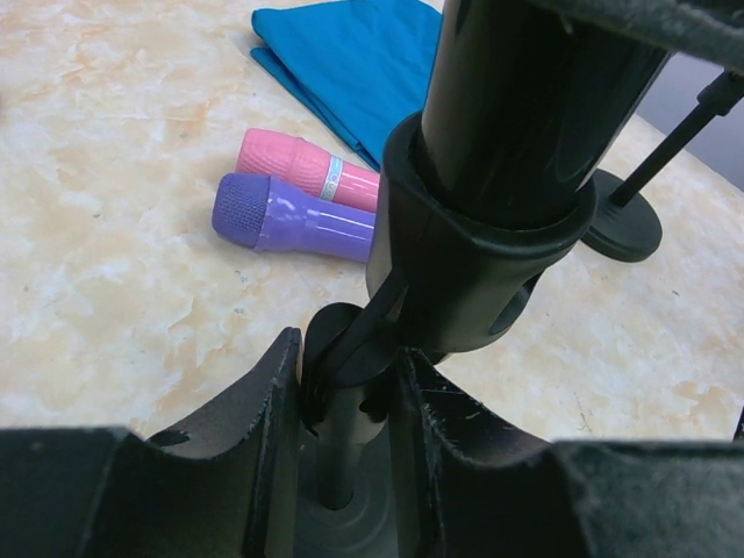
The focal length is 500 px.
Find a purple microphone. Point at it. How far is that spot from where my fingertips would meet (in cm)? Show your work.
Where the fingertips would meet: pixel (346, 344), depth ≈ 14.9 cm
Purple microphone: pixel (267, 215), depth ≈ 30.1 cm
Ahead = object depth - fingertip depth = 30.1 - 14.9 = 15.2 cm
Right of the fingertips ≈ -4.7 cm
Down from the fingertips ≈ -5.7 cm
Straight-line distance = √(ahead² + right² + down²) = √(15.2² + (-4.7)² + (-5.7)²) = 16.9 cm
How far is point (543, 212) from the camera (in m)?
0.09
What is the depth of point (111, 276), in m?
0.29
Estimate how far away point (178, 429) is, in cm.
8.0
